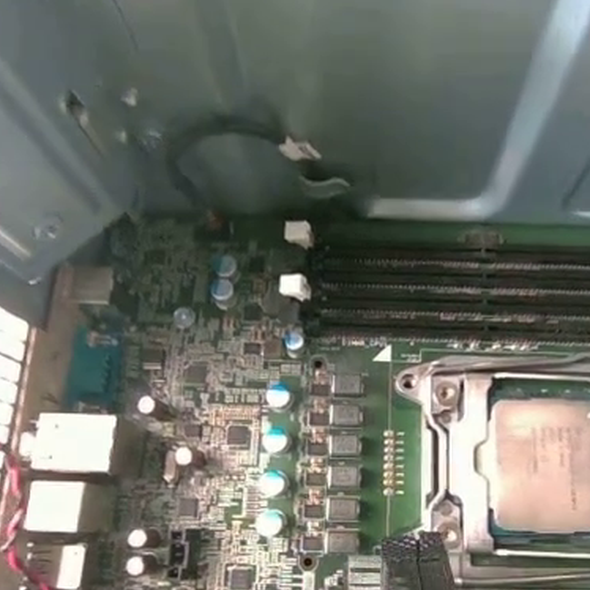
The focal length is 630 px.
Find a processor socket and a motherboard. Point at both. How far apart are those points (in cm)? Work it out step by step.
Processor socket: at (549, 489), depth ≈ 20.4 cm
Motherboard: at (339, 387), depth ≈ 21.4 cm
Offset in the image plane ≈ 7.6 cm
Depth offset = 21.4 - 20.4 = 1.0 cm
Distance = sqrt(offset in the image plane^2 + depth offset^2) = sqrt(7.6^2 + 1.0^2) = 7.7 cm
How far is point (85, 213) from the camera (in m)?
0.17
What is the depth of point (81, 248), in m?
0.21
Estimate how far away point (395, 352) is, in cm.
22.5
